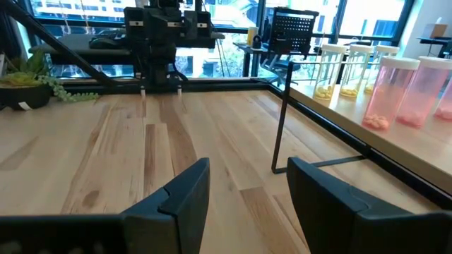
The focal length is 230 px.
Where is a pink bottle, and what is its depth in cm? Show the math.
Location: (397, 69)
Endpoints: (378, 130), (401, 58)
Apparent span = √((401 − 378)² + (130 − 58)²) = 76 px
True span ≈ 6.2 cm
Depth = focal length × true span ÷ apparent span = 230 × 6.2 ÷ 76 = 18.8 cm
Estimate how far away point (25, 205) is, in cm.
28.1
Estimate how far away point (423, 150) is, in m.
0.18
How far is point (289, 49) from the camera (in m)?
2.39
